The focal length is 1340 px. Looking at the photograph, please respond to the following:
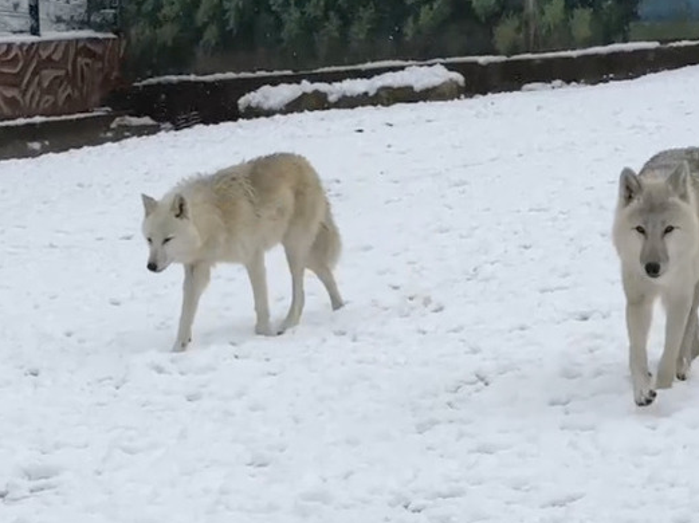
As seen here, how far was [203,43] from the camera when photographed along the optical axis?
21.8 meters

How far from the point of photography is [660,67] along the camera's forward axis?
18252 mm

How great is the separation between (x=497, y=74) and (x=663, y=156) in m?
12.2

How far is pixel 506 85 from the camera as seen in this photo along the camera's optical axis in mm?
18984

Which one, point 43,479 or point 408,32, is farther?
point 408,32

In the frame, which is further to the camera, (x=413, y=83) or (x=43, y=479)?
(x=413, y=83)

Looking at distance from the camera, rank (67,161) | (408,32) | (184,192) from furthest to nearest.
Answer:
1. (408,32)
2. (67,161)
3. (184,192)

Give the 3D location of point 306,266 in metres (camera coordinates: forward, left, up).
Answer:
(8.96, 0.29, -0.03)

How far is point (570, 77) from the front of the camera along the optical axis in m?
18.7

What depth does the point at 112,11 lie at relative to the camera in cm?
2255

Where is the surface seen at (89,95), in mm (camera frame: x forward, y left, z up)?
(21772, 4249, 2704)

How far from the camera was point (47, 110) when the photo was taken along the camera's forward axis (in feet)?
68.2

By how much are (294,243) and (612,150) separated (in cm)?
560

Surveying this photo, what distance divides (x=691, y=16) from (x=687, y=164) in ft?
39.8

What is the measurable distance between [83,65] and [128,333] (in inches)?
542

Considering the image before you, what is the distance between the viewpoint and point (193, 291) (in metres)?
8.26

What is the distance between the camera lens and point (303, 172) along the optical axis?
8.88 m

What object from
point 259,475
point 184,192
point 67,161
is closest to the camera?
point 259,475

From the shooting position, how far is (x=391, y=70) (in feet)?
64.8

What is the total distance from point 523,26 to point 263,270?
1135 cm

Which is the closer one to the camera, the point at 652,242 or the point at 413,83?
the point at 652,242

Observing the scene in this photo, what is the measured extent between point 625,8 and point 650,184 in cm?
1260

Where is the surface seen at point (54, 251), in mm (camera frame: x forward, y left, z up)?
(11343, 2504, 85)
